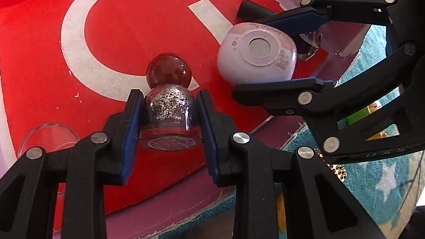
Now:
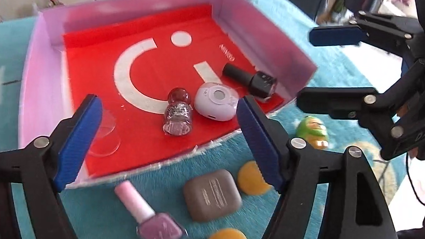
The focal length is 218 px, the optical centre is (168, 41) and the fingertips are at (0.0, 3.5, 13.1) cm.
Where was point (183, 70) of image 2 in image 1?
[172, 16]
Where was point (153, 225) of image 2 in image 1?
out of view
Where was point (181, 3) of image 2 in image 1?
out of view
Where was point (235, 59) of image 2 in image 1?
out of view
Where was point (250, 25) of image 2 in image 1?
out of view
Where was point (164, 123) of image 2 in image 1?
[145, 129]
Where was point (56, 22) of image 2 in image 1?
out of view
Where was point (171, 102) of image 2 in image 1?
[155, 86]
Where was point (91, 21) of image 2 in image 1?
out of view
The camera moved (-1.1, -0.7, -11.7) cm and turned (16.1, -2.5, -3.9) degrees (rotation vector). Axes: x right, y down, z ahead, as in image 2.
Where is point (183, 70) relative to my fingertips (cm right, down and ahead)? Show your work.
In image 1: (172, 16)
Lens distortion: small
Without the rotation = (172, 16) rotated by (-16.1, 2.5, 3.9) degrees = (181, 78)
Disparity in y = 78 - 70 = 8 px, too small to triangulate
Estimated depth ≈ 29.2 cm
Right of the camera = (x - centre x) · depth / focal length = (183 - 168) · 29.2 / 218 = 2.0 cm
Down from the camera = (y - centre y) · depth / focal length = (70 - 41) · 29.2 / 218 = 3.9 cm
From the fingertips = (right, down, depth) - fingertips = (2.0, 3.9, 29.2) - (0.0, 3.5, 13.1) = (2.0, 0.4, 16.1) cm
Between the fingers? no
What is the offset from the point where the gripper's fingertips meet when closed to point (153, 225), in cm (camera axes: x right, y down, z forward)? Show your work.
In image 1: out of view, so can't triangulate
Estimated depth ≈ 12.9 cm
Right of the camera ≈ -1.2 cm
Down from the camera ≈ 15.0 cm
From the fingertips = (right, down, depth) - fingertips = (-1.2, 15.0, 12.9) - (0.0, 3.5, 13.1) = (-1.2, 11.5, -0.2) cm
Between the fingers? no
